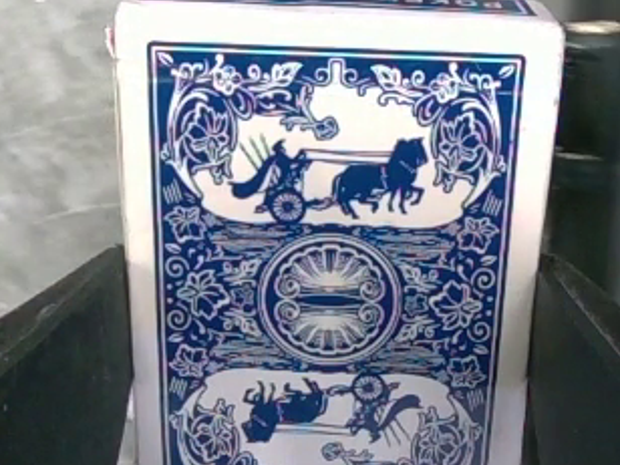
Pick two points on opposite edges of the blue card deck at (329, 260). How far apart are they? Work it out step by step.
Physical size: about 6.3 cm
Edges: (127, 251), (533, 270)
Apparent size = sqrt((533 - 127)^2 + (270 - 251)^2) = 406 px
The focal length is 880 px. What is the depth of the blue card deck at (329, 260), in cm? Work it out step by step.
Depth = focal length * physical size / apparent size = 880 * 6.3 / 406 = 13.7 cm
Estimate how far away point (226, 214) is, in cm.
13.2
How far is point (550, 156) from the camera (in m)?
0.130
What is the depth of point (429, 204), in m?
0.131
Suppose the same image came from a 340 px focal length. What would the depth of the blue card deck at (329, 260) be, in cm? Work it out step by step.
Depth = focal length * physical size / apparent size = 340 * 6.3 / 406 = 5.3 cm
